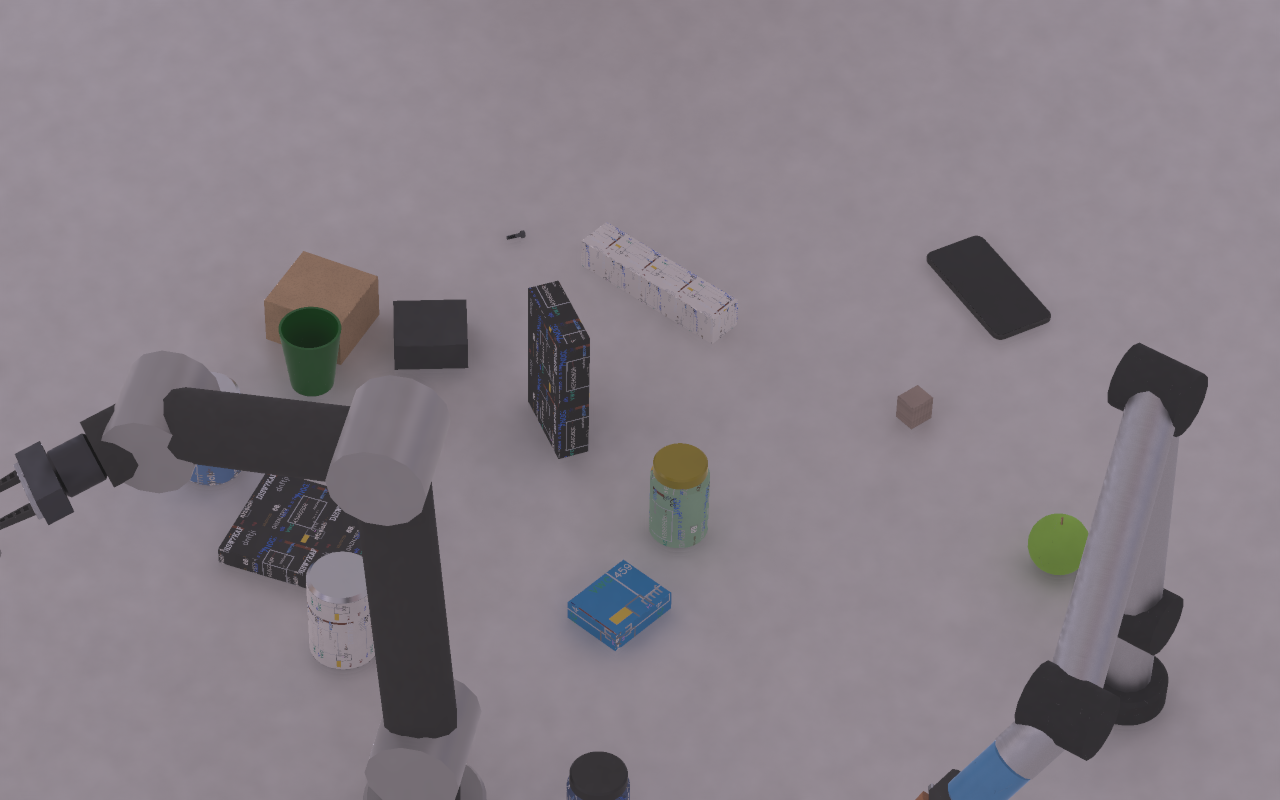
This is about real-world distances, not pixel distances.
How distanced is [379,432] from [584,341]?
0.699m

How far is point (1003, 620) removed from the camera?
177.95 inches

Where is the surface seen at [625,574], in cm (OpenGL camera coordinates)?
(-1.5, -18.6, -452.2)

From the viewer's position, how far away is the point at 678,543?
4573 millimetres

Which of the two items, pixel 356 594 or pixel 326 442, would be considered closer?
pixel 326 442

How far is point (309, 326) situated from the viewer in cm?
474.0

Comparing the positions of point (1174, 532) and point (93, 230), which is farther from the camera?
point (93, 230)

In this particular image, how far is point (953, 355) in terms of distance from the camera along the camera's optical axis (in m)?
4.809

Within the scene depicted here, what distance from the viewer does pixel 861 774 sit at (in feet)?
14.314

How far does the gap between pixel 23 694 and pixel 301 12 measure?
1.144 meters

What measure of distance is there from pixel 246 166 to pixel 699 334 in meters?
0.602

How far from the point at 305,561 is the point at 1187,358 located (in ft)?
3.410

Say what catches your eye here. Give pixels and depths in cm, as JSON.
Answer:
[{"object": "cup", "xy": [310, 349], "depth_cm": 467.8}, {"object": "jar", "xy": [679, 496], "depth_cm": 452.2}]

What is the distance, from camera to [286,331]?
15.492 ft

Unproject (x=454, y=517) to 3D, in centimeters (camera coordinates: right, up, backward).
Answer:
(-20.1, -12.8, -461.3)

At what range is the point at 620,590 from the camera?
4.505 meters

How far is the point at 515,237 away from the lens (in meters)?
4.932
